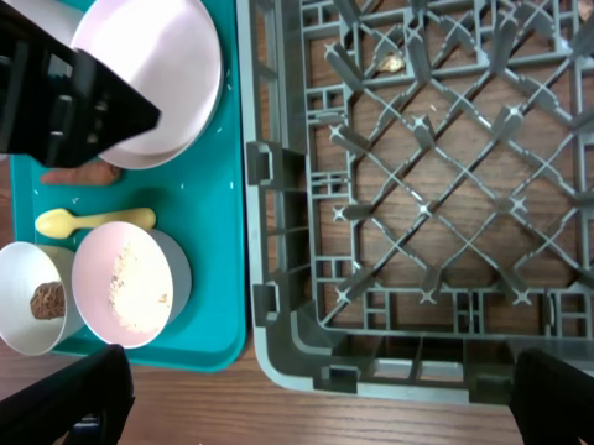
| depth reading for point (423, 357) (millimetres) | 279 |
| point (578, 77) distance from lens (millimetres) | 268 |
| point (433, 74) observed depth (millimetres) | 304 |
| less depth (point (408, 80) vs point (517, 409)) | point (517, 409) |
| camera depth of point (37, 336) (millimetres) | 456 |
| point (171, 162) camera range (millimetres) | 412 |
| distance between point (433, 74) and point (578, 77) (millimetres) | 99 |
